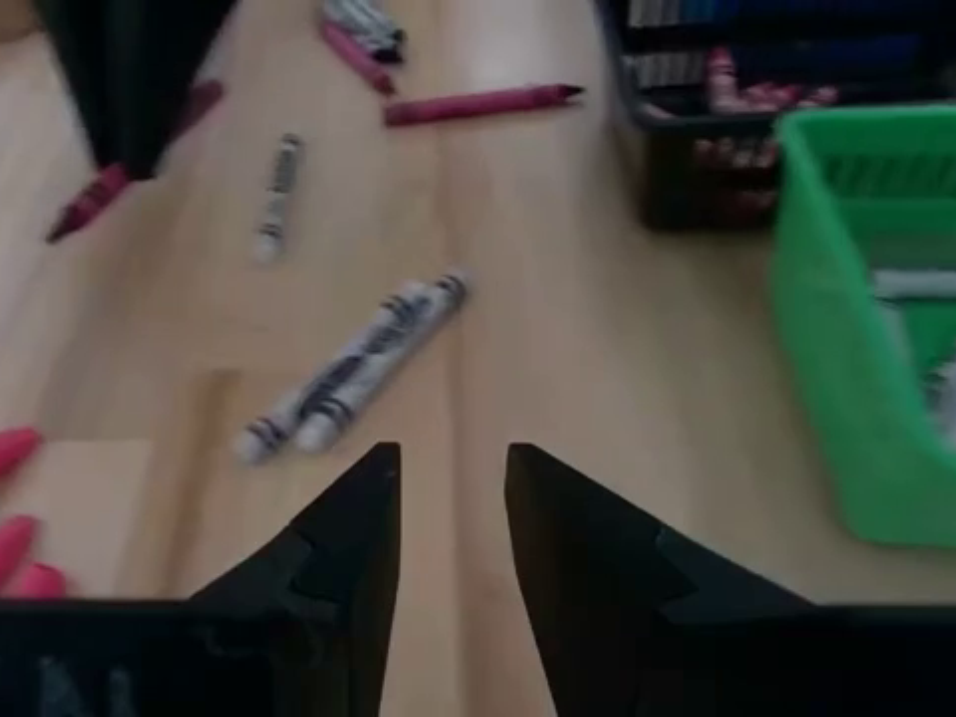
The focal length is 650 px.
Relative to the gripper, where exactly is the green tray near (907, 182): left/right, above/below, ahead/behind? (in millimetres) right: 134, up: 42, forward: 92
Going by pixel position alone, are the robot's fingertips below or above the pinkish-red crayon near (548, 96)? Below
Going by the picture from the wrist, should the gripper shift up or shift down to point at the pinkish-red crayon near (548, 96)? up
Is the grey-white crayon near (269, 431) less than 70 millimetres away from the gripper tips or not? No
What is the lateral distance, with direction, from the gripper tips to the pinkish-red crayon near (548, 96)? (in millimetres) right: 55
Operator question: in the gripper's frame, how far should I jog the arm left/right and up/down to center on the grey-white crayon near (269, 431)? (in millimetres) left: 49, down: 29
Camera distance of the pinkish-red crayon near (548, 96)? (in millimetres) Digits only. 287
